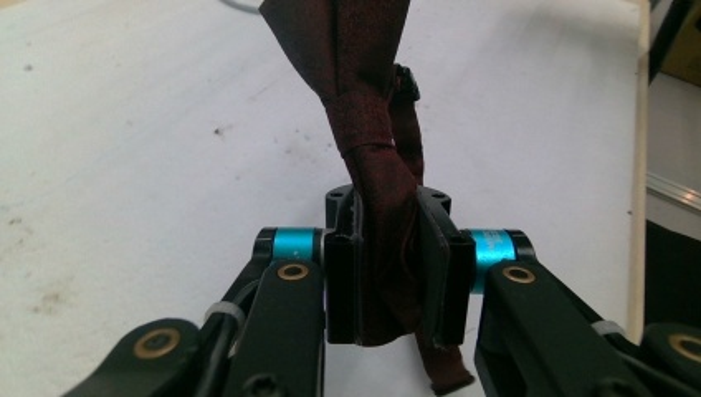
Report the point-to-point distance between the surface at (581, 338) and the surface at (663, 101). (Unit: cm) Answer in JSON.
=> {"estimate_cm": 201.9}
distance camera the surface at (663, 101)
(Unit: cm) Answer in JSON.
=> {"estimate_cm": 152.8}
dist the surface at (491, 381) to the surface at (40, 250) (cm)? Answer in JSON.
=> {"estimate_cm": 21.2}
Camera-to-surface at (581, 338) range (cm)? Answer in JSON.
=> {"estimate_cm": 5.3}
Of the two, the surface at (309, 110) and the surface at (40, 250), which one is farther back? Answer in JSON.
=> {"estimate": "surface at (309, 110)"}
The surface at (491, 381) is how far from the camera (cm)? Answer in JSON.
=> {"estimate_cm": 6.9}
